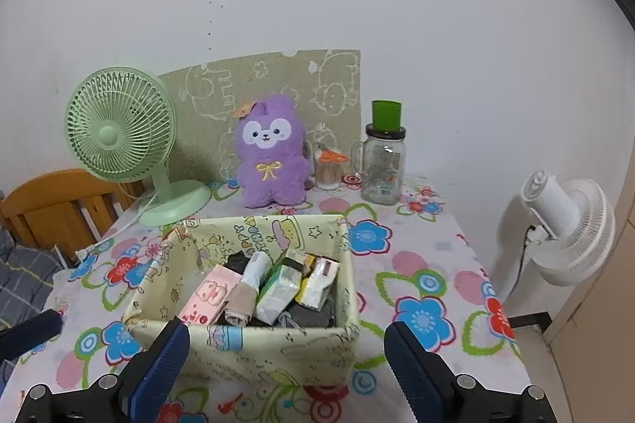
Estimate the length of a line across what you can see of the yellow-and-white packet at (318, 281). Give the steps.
Physical span: about 4.9 cm
Edges: (306, 307), (330, 259)
Apparent span = sqrt((330 - 306)^2 + (307 - 259)^2) = 54 px
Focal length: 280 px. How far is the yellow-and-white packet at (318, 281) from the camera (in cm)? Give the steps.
Distance from the camera = focal length * physical span / apparent span = 280 * 4.9 / 54 = 25.4 cm
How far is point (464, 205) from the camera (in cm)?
59.9
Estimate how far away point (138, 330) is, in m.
0.19
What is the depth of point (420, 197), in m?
0.49
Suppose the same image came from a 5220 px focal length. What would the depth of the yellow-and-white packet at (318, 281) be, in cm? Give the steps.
Distance from the camera = focal length * physical span / apparent span = 5220 * 4.9 / 54 = 473.7 cm
